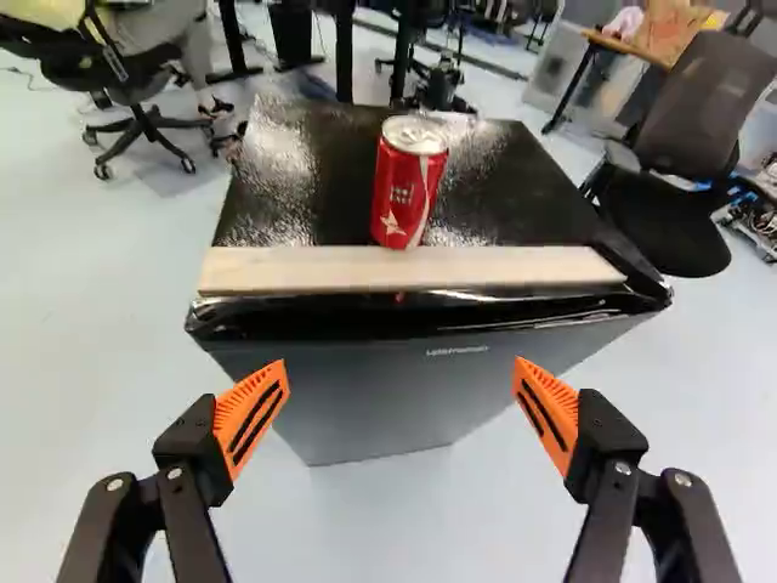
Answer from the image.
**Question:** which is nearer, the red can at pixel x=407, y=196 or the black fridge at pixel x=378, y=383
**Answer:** The red can.

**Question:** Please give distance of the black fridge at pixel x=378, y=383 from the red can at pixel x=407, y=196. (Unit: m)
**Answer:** The distance is about 0.221 m.

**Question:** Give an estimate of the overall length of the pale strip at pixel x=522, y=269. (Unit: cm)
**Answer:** Somewhere around 42.0 cm.

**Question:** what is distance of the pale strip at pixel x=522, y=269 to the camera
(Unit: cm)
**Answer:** Roughly 31.1 cm from the viewpoint.

